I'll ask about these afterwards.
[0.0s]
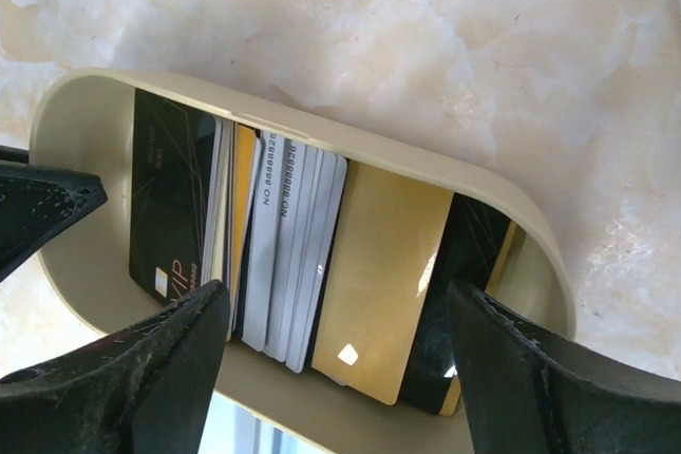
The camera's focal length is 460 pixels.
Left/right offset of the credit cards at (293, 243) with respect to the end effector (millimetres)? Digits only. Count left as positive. 15
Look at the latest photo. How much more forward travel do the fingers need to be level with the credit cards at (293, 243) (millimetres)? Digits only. 16
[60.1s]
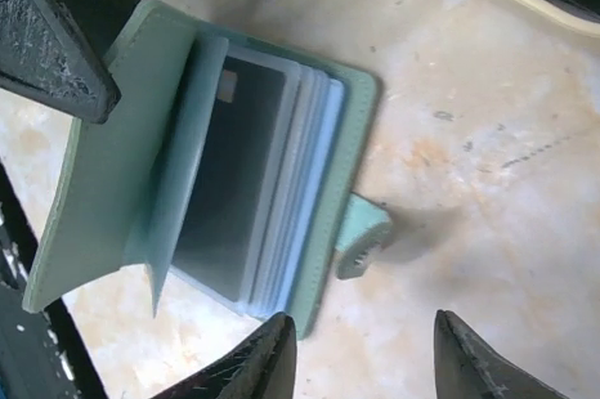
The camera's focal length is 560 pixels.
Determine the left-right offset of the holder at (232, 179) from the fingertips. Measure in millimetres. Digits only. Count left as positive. 50
